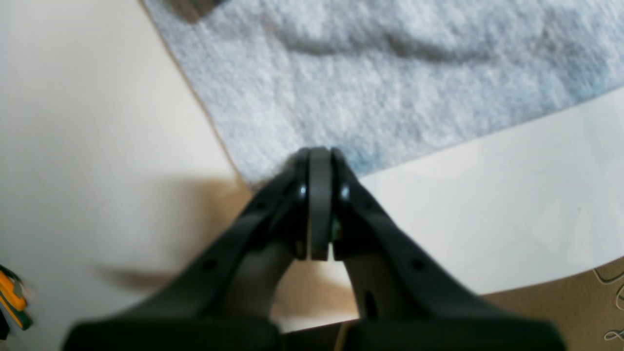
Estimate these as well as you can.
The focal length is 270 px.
What's the distance from my viewpoint to the T-shirt at x=390, y=73 (cm)? Leave out the unit. Answer: 9.9
Which is nearer to us in this shot, the spot at pixel x=27, y=18 or the spot at pixel x=200, y=73? Answer: spot at pixel x=200, y=73
is the spot at pixel x=89, y=66 further away than 23 centimetres from cam Answer: No
What depth does the camera see the spot at pixel x=414, y=52 at (cm)? Leave out the unit. Answer: 9.2
Which is nearer in depth, the spot at pixel x=280, y=258 or the spot at pixel x=25, y=104? Answer: spot at pixel x=280, y=258
Kindly provide the distance between the spot at pixel x=27, y=18 and the T-shirt at x=390, y=73. Use cm. Leave out the unit. Answer: 19.6
